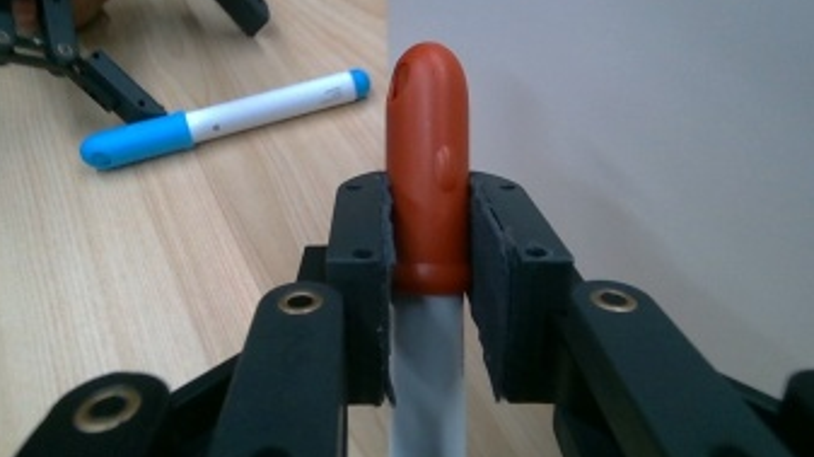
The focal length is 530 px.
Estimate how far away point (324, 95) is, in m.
0.254
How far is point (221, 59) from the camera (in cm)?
29.2
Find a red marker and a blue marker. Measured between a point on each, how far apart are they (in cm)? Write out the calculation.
Red marker: pixel (428, 95), depth ≈ 10.0 cm
Blue marker: pixel (121, 146), depth ≈ 23.0 cm
Offset across the image ≈ 12.3 cm
Depth offset = 23.0 - 10.0 = 13.0 cm
Straight-line distance = √(offset across the image² + depth offset²) = √(12.3² + 13.0²) = 17.9 cm
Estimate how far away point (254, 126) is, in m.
0.250
